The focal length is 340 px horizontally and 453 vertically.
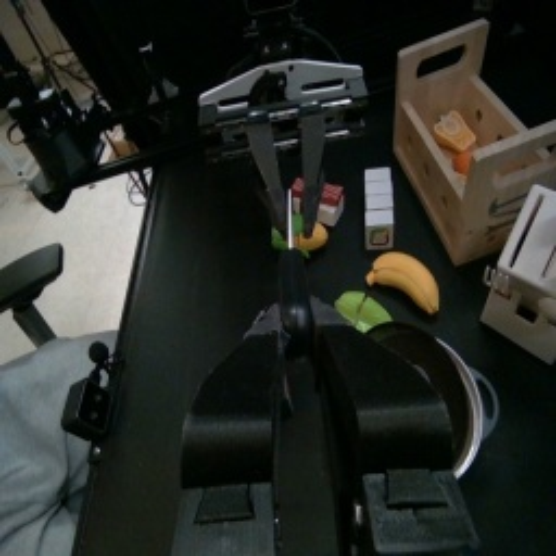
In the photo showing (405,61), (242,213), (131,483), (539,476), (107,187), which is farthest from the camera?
(107,187)

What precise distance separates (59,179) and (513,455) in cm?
88.9

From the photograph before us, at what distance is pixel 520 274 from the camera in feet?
1.013

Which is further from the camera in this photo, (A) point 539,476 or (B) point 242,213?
(B) point 242,213

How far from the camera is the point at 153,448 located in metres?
0.412

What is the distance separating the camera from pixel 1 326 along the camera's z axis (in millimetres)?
1719

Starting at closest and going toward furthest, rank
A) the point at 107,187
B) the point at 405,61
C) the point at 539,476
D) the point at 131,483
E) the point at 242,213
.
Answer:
the point at 539,476
the point at 131,483
the point at 405,61
the point at 242,213
the point at 107,187

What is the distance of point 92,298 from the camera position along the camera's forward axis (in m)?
1.666

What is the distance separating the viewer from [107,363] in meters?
0.486

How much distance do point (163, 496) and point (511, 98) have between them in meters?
0.715

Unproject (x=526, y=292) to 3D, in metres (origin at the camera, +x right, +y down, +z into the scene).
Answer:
(0.240, 0.012, 0.329)

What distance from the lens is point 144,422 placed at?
1.420 ft

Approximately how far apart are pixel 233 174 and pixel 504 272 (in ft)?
1.562

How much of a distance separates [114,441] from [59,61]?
11.358ft

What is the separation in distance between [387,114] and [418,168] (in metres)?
0.175

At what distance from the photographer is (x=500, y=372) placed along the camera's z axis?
0.372 meters

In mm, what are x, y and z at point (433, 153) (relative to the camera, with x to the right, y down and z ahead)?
(206, -124, 456)

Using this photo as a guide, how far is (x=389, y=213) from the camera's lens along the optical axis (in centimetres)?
46.9

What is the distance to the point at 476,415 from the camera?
31.1 centimetres

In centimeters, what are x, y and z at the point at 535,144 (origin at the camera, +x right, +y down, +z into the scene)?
(27.1, -10.5, 35.8)

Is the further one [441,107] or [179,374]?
[441,107]

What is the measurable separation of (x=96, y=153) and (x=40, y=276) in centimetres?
25.0
